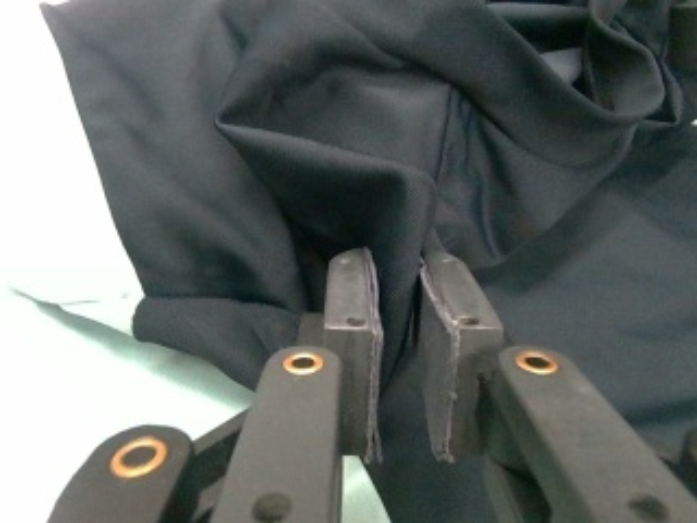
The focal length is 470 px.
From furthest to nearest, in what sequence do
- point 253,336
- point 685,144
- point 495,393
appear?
point 685,144
point 253,336
point 495,393

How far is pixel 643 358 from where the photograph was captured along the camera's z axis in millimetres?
131

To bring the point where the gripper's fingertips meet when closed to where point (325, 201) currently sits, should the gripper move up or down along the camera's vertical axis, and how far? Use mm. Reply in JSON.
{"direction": "up", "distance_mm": 20}

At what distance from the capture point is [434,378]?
0.082 metres

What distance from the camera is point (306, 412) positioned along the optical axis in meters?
0.059

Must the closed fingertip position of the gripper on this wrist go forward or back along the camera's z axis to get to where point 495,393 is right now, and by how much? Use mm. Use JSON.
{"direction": "back", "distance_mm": 45}

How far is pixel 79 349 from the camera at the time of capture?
12.9 cm

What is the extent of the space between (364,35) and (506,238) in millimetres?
64

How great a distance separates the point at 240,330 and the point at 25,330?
0.075m

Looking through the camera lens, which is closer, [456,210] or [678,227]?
[456,210]

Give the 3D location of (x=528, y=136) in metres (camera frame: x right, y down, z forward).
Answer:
(0.044, -0.031, 0.117)

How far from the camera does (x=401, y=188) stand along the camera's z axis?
0.299 feet

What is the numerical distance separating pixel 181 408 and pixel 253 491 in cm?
7.9

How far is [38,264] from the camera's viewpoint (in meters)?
0.141

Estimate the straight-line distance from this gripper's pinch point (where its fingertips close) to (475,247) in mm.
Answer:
32

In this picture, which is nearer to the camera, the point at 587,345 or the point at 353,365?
the point at 353,365

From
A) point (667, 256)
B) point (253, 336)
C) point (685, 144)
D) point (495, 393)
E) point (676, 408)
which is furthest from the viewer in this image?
point (685, 144)

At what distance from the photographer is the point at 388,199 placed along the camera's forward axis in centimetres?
9.4

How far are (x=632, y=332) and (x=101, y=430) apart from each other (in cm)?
14.9

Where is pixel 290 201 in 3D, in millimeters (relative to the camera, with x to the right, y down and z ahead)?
(-13, -13, 104)

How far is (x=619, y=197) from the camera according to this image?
18.1 cm

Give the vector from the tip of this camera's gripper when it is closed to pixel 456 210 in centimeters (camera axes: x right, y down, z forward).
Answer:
(1.9, -2.1, 1.0)

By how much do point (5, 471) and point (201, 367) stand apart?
0.050m

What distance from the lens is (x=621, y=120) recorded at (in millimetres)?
114

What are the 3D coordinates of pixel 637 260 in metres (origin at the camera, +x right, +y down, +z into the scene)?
(0.100, 0.000, 0.164)

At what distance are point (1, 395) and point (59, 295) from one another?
1.17 inches

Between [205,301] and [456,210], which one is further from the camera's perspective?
[456,210]
